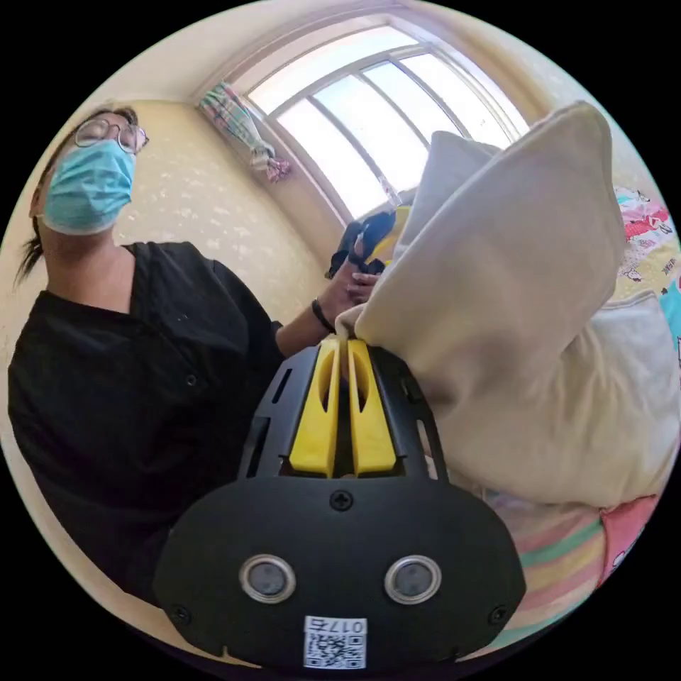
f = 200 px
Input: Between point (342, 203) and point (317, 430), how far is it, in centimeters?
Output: That's roughly 167.2 centimeters.
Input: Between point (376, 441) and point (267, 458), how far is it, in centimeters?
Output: That's roughly 3.8 centimeters.
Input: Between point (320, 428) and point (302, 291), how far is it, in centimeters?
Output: That's roughly 124.9 centimeters.
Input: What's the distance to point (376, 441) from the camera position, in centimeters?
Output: Point (376, 441) sits about 6.6 centimeters away.
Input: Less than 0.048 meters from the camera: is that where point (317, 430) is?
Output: No.
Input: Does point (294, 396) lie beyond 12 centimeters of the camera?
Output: No.
